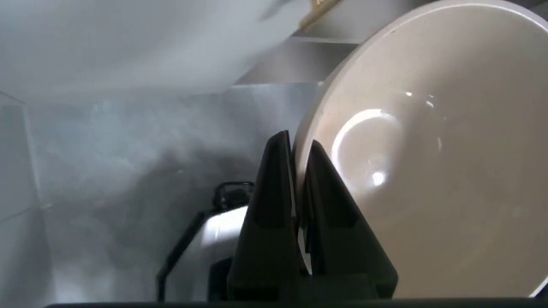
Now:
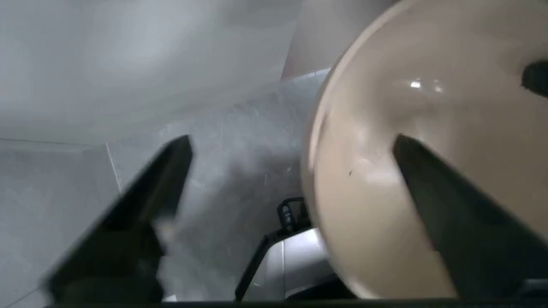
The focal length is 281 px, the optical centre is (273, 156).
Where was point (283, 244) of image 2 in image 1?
[219, 218]
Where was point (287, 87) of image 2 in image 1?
[226, 91]
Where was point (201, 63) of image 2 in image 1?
[196, 58]
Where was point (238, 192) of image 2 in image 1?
[167, 176]
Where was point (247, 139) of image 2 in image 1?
[184, 129]
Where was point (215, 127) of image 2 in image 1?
[154, 112]
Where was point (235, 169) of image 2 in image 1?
[168, 155]
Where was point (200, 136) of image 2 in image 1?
[138, 118]
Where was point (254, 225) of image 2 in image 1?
[178, 209]
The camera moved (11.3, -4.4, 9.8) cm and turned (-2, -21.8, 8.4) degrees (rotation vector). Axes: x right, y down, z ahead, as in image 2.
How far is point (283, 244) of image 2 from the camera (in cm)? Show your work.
Match in image 1: (219, 218)
Lens distortion: small
With the camera's turn undone = (219, 218) rotated by (2, 21.8, -8.4) degrees = (336, 207)
Parallax in x = 336 − 283 = 53 px
Pixels from centre = 336 − 273 = 63 px
Depth = (focal length × move right − pixels from centre × move ahead) / parallax = (281 × 11.3 − 63 × 9.8) / 53 = (3175.3 − 617.4) / 53 = 2557.9 / 53 = 48.3 cm
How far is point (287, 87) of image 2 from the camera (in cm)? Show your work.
Match in image 1: (226, 91)
Lens distortion: small
With the camera's turn undone = (226, 91) rotated by (2, 21.8, -8.4) degrees = (324, 80)
Parallax in x = 324 − 287 = 37 px
Pixels from centre = 324 − 273 = 51 px
Depth = (focal length × move right − pixels from centre × move ahead) / parallax = (281 × 11.3 − 51 × 9.8) / 37 = (3175.3 − 499.8) / 37 = 2675.5 / 37 = 72.3 cm
